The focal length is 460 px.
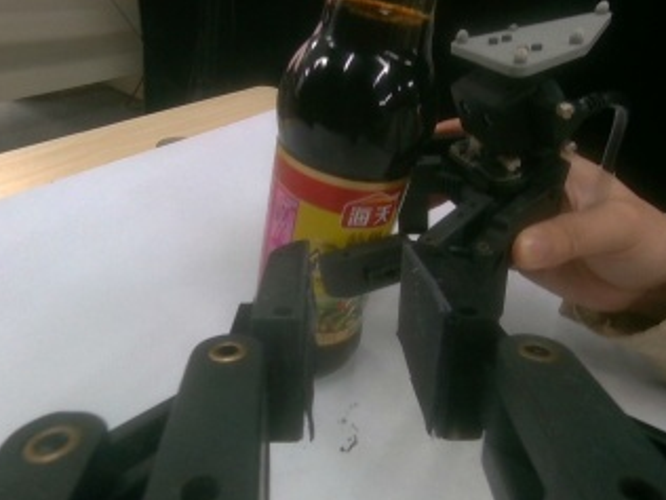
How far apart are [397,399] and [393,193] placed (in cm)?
13.2

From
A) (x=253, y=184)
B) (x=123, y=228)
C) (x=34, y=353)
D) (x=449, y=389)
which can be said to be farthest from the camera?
(x=253, y=184)

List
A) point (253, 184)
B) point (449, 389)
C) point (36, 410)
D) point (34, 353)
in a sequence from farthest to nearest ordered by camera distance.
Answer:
point (253, 184)
point (34, 353)
point (36, 410)
point (449, 389)

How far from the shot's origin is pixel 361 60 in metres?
0.159

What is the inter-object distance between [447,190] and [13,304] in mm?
251

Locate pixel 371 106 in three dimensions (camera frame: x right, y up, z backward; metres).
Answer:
(0.014, 0.051, -0.162)

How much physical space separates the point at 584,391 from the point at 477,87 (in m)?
0.167

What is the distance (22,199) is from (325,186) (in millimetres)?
271

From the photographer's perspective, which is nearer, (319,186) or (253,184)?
(319,186)

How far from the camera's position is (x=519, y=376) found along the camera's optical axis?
6.5cm

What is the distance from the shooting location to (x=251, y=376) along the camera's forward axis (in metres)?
0.067

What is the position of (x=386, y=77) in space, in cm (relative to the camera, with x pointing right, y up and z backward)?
(1.9, 6.0, -16.0)

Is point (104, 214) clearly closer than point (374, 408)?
No

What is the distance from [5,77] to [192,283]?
1434 mm

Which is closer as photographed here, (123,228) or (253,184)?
(123,228)

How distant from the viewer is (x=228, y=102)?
0.607 meters

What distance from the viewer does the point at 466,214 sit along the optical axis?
0.196 meters

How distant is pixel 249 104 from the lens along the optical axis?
613mm

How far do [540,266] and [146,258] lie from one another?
0.795ft

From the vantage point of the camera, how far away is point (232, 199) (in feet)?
1.268

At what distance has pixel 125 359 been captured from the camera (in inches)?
9.61

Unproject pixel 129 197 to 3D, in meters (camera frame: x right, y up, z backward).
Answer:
(-0.162, 0.042, -0.357)

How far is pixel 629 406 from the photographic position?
0.298 meters
